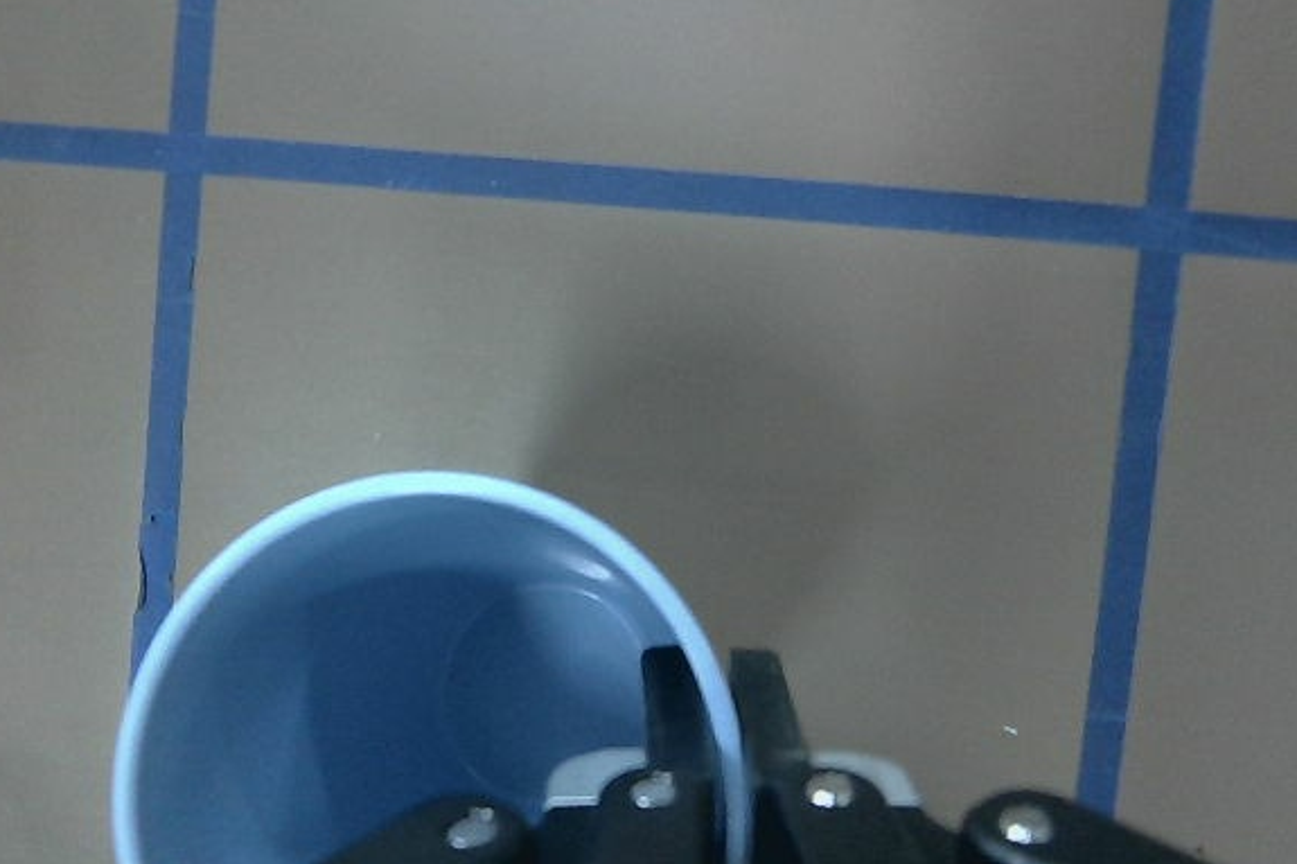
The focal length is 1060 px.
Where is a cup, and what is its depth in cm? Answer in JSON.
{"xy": [411, 639], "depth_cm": 22.4}
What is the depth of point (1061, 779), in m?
0.251
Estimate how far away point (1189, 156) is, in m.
0.241
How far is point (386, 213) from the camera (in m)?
0.255
